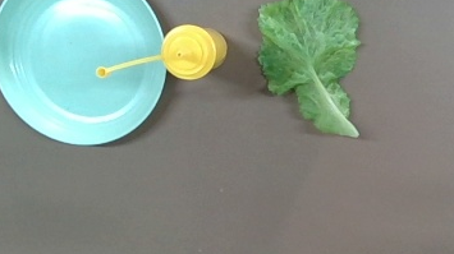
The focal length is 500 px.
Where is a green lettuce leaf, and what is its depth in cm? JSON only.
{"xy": [308, 28], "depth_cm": 54.5}
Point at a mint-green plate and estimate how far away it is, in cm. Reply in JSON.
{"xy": [72, 19], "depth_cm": 55.8}
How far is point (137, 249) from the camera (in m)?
0.617
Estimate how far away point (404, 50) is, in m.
0.562
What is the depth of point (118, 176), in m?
0.599
